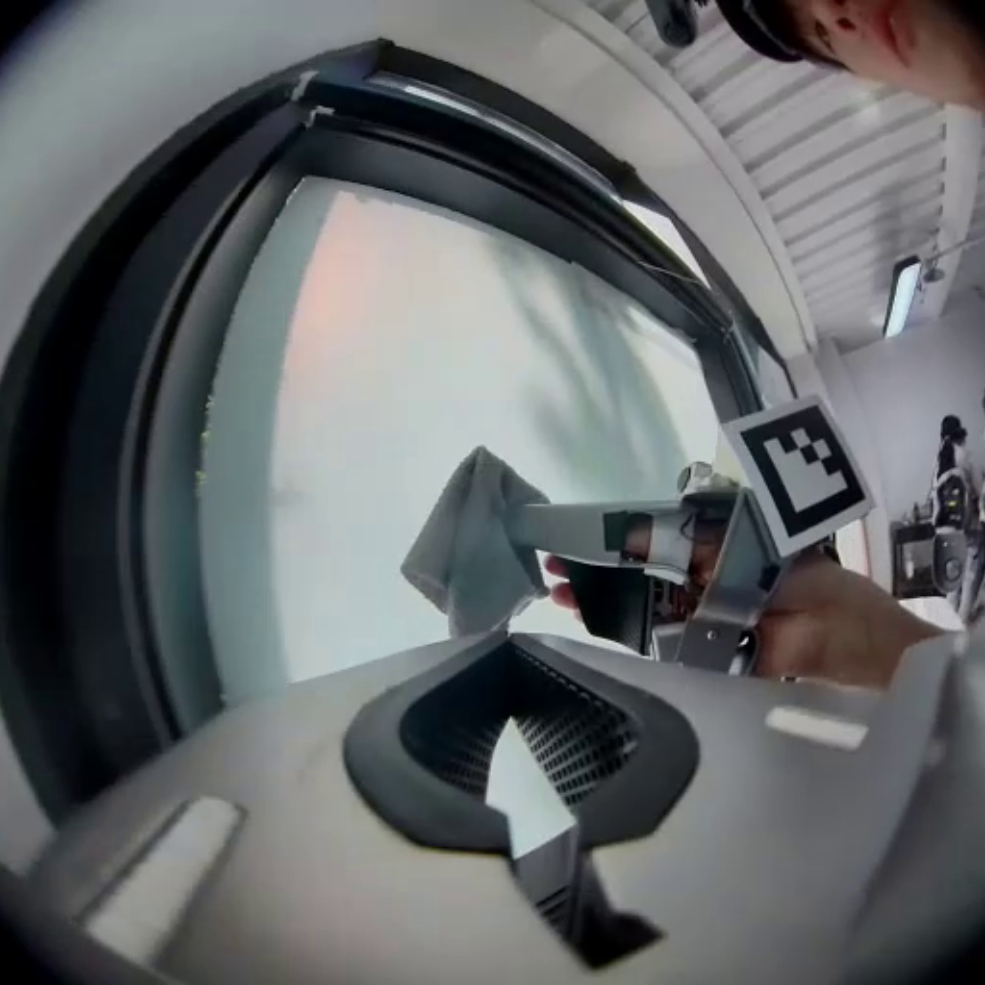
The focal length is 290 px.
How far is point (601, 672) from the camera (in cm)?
7.2
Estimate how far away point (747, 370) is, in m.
0.50
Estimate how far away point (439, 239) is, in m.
0.26
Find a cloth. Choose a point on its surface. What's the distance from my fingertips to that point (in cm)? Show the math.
Where the fingertips would meet: pixel (520, 623), depth: about 11.0 cm
Cloth: pixel (464, 562), depth: about 14.1 cm
Ahead = object depth - fingertip depth = 14.1 - 11.0 = 3.1 cm
Right of the fingertips: about -2.6 cm
Down from the fingertips: about -1.7 cm
Distance = sqrt(ahead^2 + right^2 + down^2) = sqrt(3.1^2 + (-2.6)^2 + (-1.7)^2) = 4.4 cm
